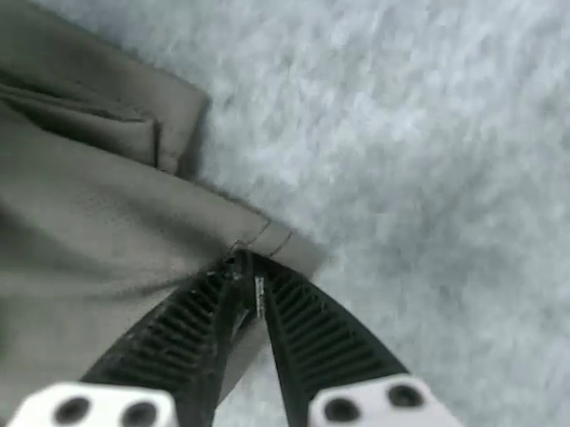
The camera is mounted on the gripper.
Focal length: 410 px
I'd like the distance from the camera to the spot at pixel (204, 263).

Relative to the camera, the spot at pixel (204, 263) sits at a depth of 0.123 m.

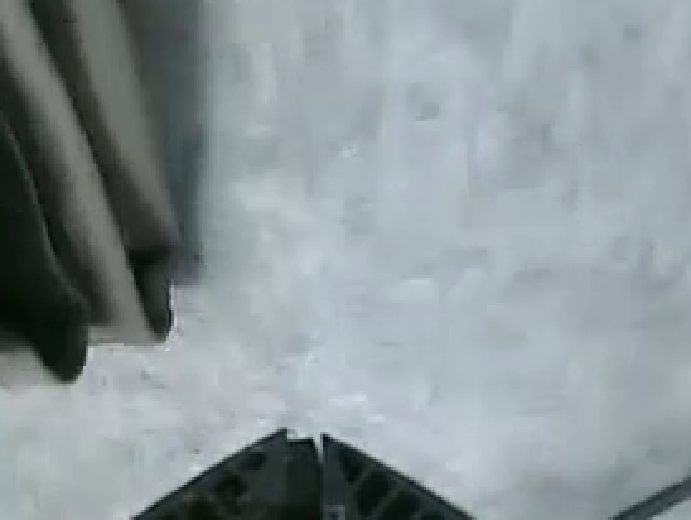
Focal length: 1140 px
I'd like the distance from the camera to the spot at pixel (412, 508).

Relative to the camera, the spot at pixel (412, 508) sits at a depth of 0.120 m.

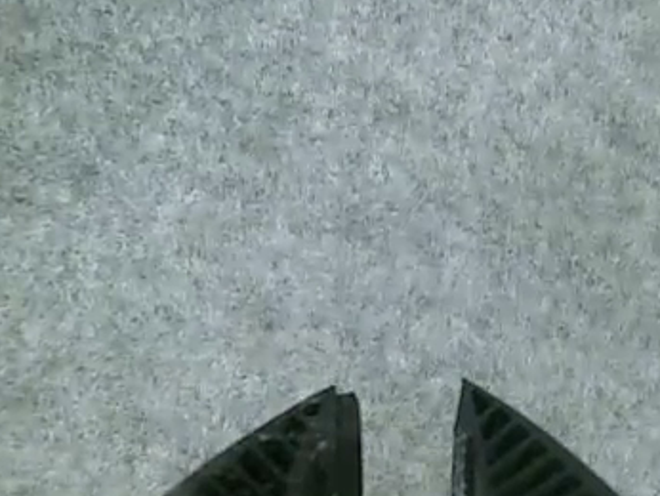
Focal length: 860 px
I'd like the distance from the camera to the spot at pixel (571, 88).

Relative to the camera, the spot at pixel (571, 88) sits at a depth of 0.250 m.

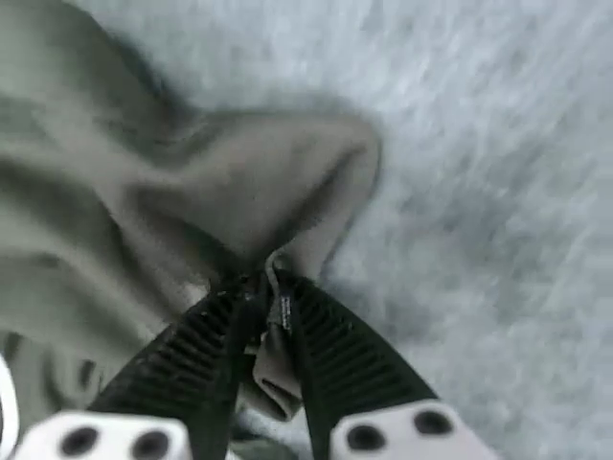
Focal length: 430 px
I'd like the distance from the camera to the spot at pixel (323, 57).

Relative to the camera, the spot at pixel (323, 57) sits at a depth of 0.101 m.

